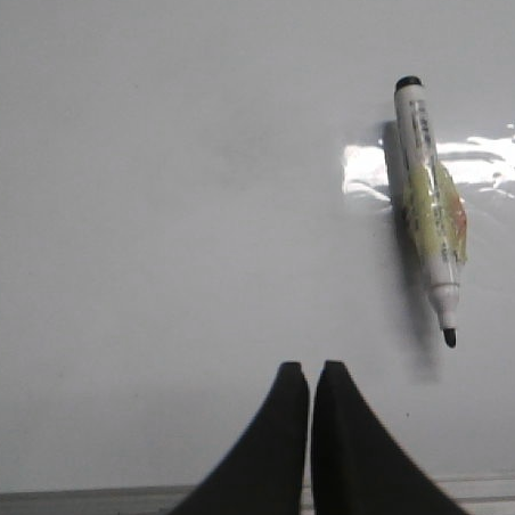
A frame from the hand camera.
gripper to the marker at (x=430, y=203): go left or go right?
right

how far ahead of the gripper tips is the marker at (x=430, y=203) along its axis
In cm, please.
14.4 centimeters

